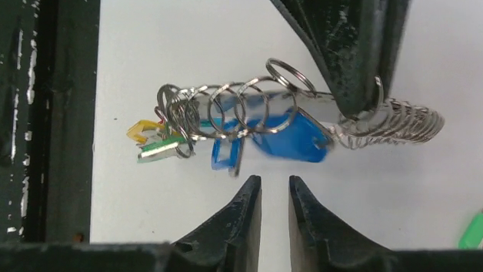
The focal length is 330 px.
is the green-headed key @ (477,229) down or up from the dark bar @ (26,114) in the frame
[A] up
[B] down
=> B
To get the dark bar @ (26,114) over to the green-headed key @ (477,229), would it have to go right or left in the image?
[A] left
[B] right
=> B
